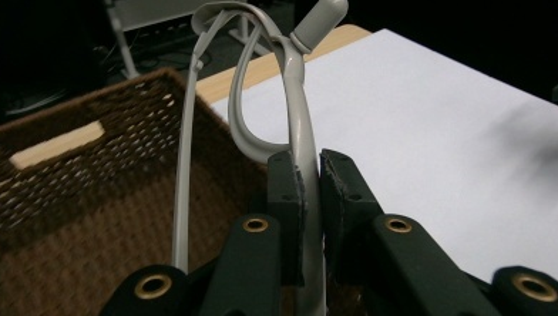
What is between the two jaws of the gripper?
A pale grey, curved tubular object
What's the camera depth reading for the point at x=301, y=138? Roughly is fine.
Approx. 111 millimetres
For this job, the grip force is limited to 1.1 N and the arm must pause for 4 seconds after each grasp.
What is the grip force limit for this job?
1.1 N
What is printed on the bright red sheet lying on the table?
The sheet is white rather than red, and no printing is visible on it.
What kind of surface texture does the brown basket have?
It has a woven, wicker-like texture with small gaps.
